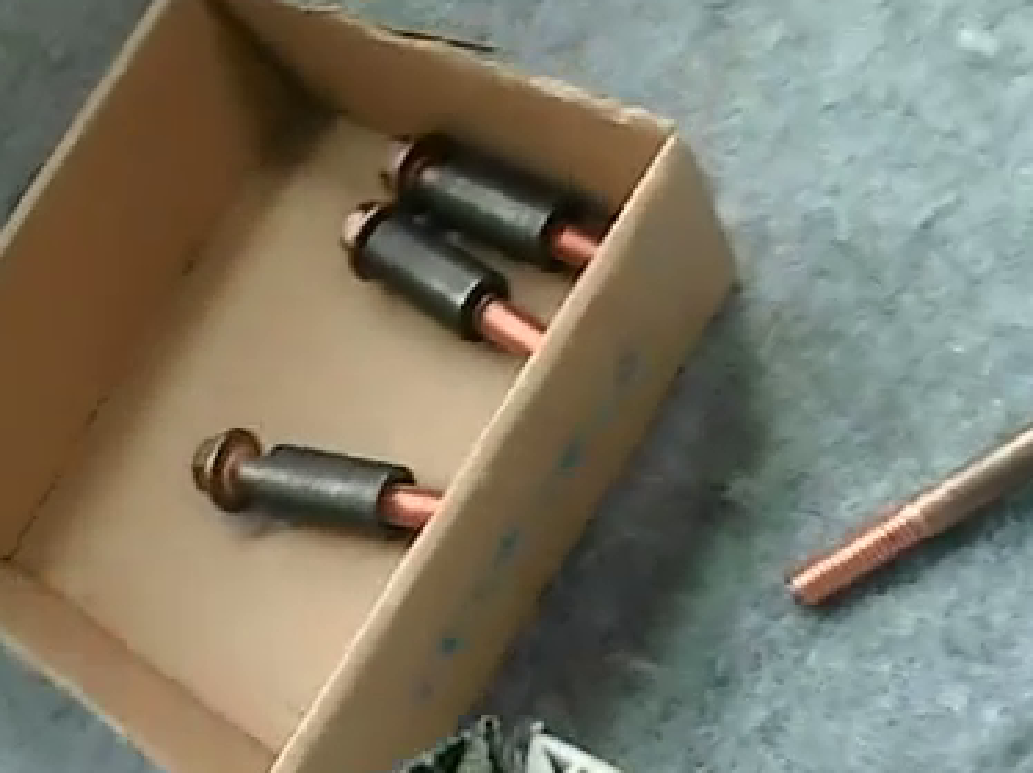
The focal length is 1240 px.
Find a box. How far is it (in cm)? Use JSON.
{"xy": [167, 296], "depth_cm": 34.0}
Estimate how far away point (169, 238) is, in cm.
33.3
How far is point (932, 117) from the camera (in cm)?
27.8
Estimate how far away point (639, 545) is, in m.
0.274
